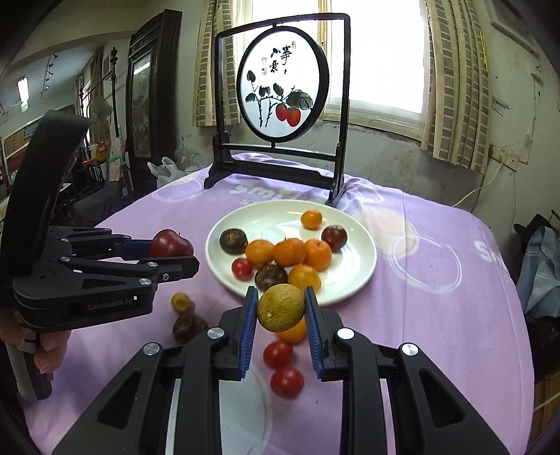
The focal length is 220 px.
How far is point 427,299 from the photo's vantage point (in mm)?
247

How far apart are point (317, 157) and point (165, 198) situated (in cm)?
38.6

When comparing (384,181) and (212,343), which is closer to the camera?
(212,343)

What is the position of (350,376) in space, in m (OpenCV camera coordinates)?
(0.023, 0.045, 0.057)

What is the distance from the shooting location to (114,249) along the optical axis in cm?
13.9

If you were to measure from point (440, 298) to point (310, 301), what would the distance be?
266 mm

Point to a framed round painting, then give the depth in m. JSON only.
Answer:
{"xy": [282, 86], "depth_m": 0.391}

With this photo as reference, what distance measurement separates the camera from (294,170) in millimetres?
511

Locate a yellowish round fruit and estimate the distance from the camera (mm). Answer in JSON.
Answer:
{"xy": [281, 307], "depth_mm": 105}

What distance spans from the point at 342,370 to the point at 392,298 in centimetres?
23.6

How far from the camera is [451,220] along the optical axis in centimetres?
40.4

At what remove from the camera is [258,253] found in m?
0.287

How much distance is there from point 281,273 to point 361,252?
13.6 cm

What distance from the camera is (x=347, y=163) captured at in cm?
103.7

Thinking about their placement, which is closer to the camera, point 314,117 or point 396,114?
point 314,117

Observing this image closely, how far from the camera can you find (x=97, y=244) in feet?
0.414

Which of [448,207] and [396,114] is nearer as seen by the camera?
[448,207]

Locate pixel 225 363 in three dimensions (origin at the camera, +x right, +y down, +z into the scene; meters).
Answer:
(-0.020, 0.045, 0.067)

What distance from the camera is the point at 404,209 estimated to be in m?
0.437
